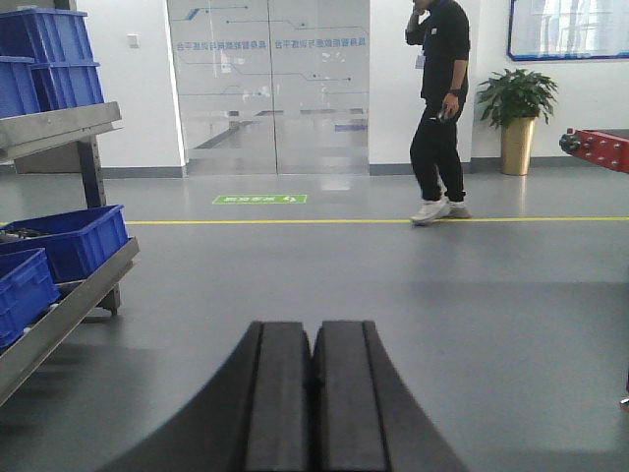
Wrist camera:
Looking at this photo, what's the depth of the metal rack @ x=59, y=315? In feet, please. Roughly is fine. 5 ft
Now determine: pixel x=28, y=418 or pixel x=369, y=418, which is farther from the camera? pixel x=28, y=418
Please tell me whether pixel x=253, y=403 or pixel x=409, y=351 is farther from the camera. pixel x=409, y=351
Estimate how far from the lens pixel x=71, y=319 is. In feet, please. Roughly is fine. 5 ft
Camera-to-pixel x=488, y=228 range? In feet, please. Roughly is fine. 10 ft
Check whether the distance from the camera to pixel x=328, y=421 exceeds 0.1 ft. yep
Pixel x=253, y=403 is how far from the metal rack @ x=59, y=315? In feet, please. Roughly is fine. 5 ft
